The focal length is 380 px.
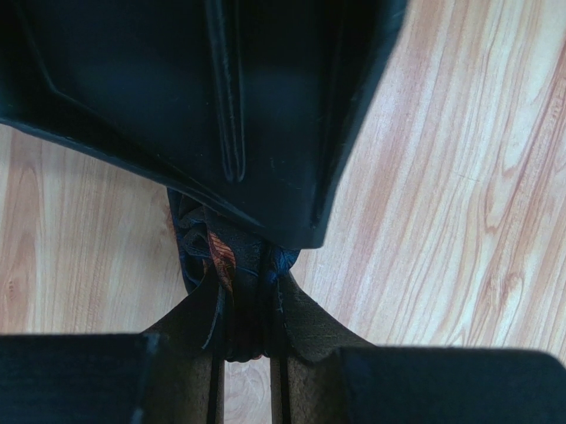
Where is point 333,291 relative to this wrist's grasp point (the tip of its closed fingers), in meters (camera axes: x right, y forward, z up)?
(0.034, 0.017, -0.014)

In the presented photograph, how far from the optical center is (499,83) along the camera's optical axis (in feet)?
0.523

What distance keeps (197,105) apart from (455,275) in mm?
143

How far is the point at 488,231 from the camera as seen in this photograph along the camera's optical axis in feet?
0.555

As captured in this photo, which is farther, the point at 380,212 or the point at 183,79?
the point at 380,212

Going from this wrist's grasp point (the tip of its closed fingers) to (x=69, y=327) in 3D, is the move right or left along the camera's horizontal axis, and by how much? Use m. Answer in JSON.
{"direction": "left", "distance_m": 0.079}

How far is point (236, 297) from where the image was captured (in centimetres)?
11.1

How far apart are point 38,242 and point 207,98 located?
12.1 centimetres

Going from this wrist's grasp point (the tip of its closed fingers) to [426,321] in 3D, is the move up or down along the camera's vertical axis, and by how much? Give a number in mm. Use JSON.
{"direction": "down", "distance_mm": 28}

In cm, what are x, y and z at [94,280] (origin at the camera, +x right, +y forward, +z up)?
(-7.9, 15.3, -2.9)

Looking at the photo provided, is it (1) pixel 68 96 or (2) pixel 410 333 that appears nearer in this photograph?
(1) pixel 68 96

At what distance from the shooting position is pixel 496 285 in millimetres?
174

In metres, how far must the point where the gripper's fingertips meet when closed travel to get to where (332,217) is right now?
0.039

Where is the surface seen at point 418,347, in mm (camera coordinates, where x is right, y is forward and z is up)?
(12, 34, -12)

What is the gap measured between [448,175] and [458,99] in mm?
31

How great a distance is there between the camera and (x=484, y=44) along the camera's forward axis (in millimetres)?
156

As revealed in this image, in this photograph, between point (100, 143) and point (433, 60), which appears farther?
point (433, 60)

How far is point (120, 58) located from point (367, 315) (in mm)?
143

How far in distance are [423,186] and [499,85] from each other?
50mm

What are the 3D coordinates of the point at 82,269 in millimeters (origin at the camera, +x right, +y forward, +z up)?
(-83, 152, -24)

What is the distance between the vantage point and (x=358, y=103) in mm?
65

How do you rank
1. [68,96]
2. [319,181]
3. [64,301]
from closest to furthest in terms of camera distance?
[68,96] → [319,181] → [64,301]

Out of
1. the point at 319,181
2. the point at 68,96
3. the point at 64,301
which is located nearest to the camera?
the point at 68,96

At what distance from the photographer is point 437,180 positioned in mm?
163

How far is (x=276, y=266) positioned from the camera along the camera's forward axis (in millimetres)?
116

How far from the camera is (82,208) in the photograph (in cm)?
14.8

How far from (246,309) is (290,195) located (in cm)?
4.2
